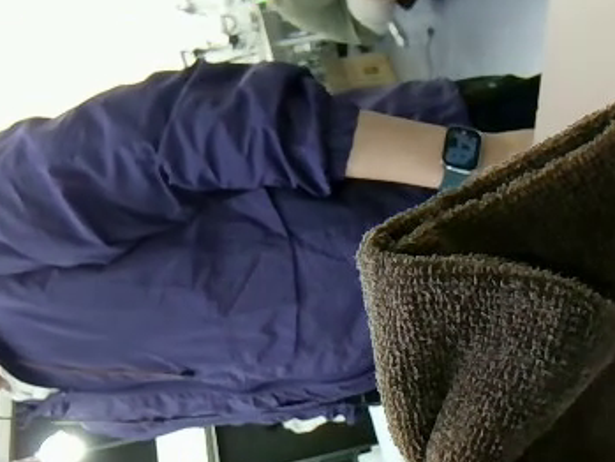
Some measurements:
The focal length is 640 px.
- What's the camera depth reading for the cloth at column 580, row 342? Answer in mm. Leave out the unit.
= 103
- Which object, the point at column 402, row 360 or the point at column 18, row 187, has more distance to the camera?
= point at column 18, row 187
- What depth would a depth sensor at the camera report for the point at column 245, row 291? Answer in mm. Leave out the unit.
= 687
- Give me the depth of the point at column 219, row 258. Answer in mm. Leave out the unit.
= 686
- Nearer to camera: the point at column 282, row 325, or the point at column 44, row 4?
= point at column 282, row 325
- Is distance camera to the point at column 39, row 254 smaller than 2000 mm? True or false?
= true
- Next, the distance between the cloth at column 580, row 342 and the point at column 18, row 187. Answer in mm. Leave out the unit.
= 650
